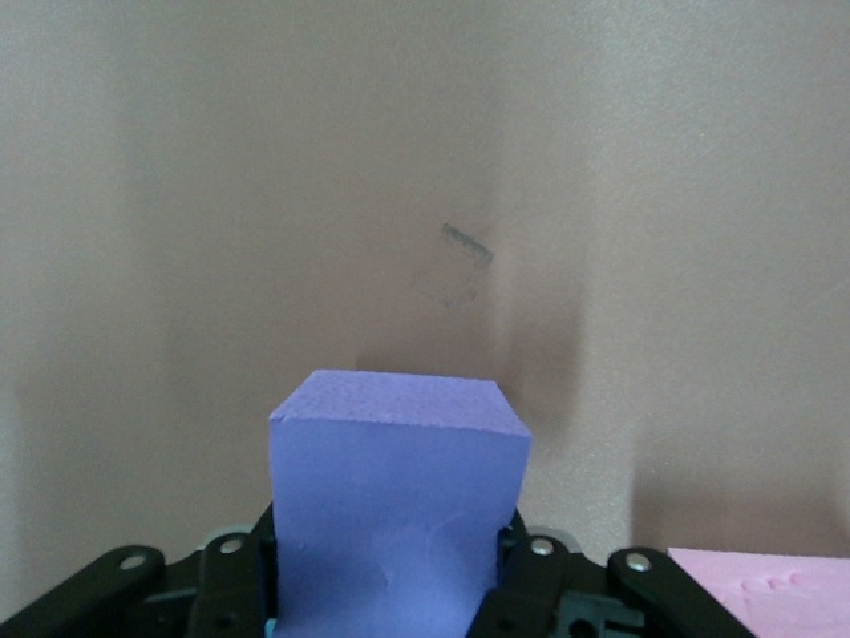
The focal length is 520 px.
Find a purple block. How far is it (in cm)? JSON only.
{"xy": [400, 468], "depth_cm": 11.6}
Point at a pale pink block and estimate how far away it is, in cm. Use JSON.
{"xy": [786, 597], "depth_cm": 14.7}
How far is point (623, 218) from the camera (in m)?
0.164
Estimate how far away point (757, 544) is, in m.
0.167
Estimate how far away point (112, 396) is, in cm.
19.5
